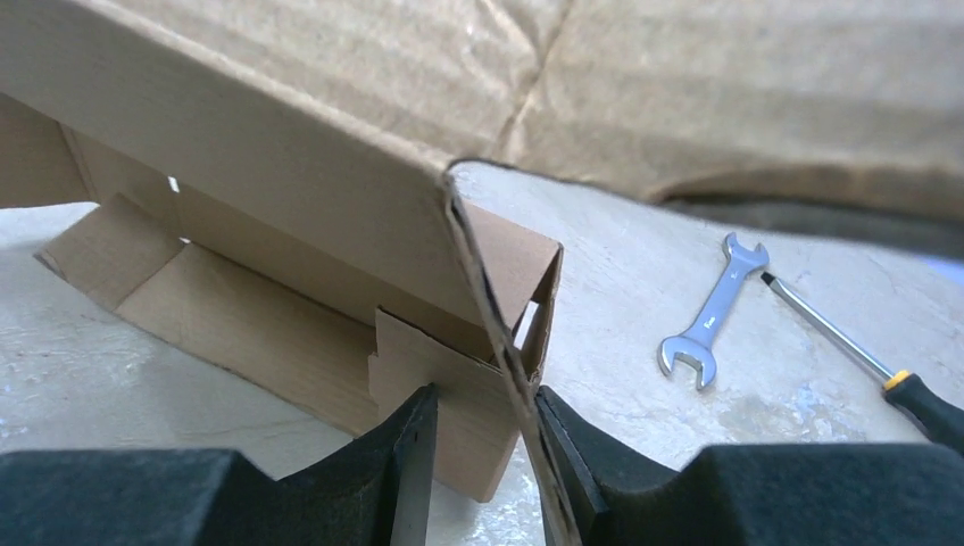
Looking at the image, does the wrench @ column 688, row 347 sit to the right of the end effector? Return a boolean.
=> True
Say the depth of the wrench @ column 688, row 347. Answer in cm.
=> Roughly 28.4 centimeters.
Give me the side offset to the yellow-and-black-handled screwdriver @ column 938, row 418, measured from the fingertips. Answer in cm.
=> 25.4 centimeters to the right.
How far must you still advance to be level with the yellow-and-black-handled screwdriver @ column 938, row 418 (cm)?
=> Roughly 4.9 centimeters.
